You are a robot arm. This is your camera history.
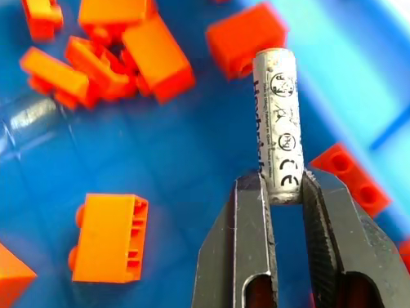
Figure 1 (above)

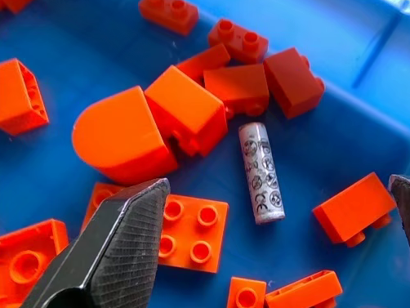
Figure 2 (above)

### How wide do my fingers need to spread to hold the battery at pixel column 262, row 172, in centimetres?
1.4cm

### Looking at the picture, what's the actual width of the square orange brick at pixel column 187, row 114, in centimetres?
4.2cm

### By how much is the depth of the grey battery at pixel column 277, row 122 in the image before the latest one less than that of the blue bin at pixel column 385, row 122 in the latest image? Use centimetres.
8.0cm

